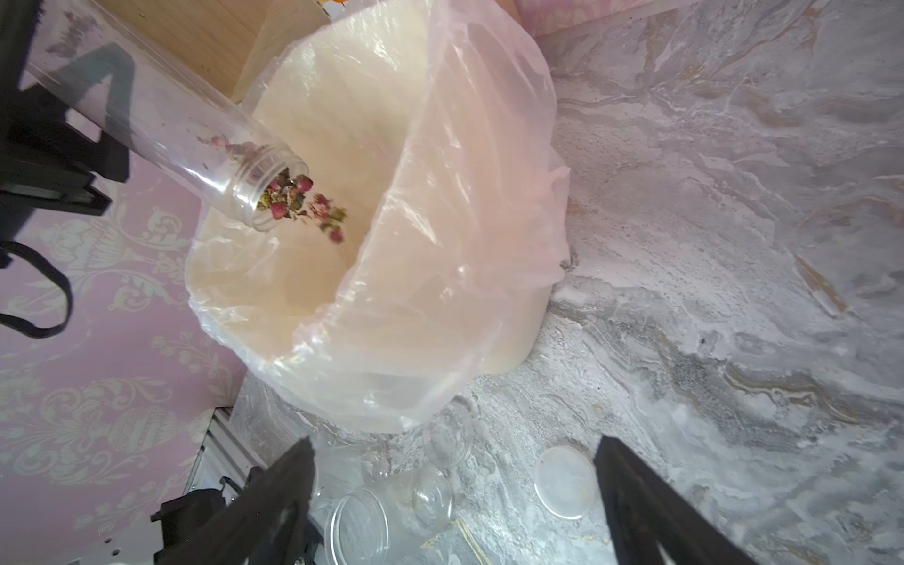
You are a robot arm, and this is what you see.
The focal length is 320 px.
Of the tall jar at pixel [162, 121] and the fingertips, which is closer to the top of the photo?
The tall jar at pixel [162, 121] is closer to the top edge than the fingertips.
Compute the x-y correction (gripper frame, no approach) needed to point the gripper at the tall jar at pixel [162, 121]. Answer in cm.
Shift 17.6 cm to the left and 8.1 cm up.
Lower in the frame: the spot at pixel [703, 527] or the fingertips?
The spot at pixel [703, 527] is lower in the frame.
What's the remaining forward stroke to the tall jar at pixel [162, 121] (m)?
Something like 0.144 m.
